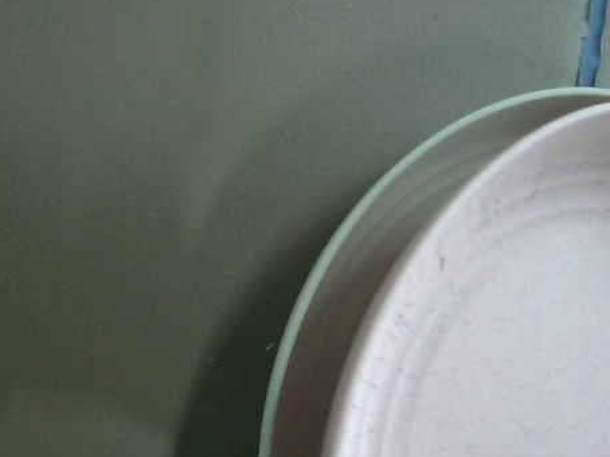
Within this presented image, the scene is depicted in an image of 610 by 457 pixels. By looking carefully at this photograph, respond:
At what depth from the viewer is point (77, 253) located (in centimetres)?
18.1

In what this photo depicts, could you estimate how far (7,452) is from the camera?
176mm

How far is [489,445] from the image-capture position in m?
0.201

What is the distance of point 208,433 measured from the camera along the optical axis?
0.196 m

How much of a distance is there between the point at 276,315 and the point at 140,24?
99 mm

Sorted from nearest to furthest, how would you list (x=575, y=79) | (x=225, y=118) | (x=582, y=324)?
(x=225, y=118)
(x=582, y=324)
(x=575, y=79)

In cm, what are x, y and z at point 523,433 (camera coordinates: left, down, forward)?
(-7.0, 6.6, 20.5)

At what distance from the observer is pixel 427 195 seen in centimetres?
20.2

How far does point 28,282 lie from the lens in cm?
17.7

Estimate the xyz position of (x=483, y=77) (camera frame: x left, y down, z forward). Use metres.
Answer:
(-0.064, -0.055, 0.227)

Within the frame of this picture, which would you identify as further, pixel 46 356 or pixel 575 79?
pixel 575 79

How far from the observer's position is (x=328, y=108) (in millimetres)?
207

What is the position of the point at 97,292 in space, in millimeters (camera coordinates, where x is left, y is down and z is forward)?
(61, 19, 183)

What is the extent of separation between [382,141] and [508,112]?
1.75 inches

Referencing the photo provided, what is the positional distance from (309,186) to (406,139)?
0.129 feet

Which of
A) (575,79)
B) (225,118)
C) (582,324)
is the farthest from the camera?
(575,79)

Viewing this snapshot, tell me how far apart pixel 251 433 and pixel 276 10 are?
0.136m

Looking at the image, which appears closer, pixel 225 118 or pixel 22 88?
pixel 22 88

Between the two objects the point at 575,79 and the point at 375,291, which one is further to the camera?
the point at 575,79

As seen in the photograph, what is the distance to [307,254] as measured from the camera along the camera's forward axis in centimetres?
20.6

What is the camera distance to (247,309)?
7.84 inches

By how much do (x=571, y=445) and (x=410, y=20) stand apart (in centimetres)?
15.4

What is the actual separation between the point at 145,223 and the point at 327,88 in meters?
0.074
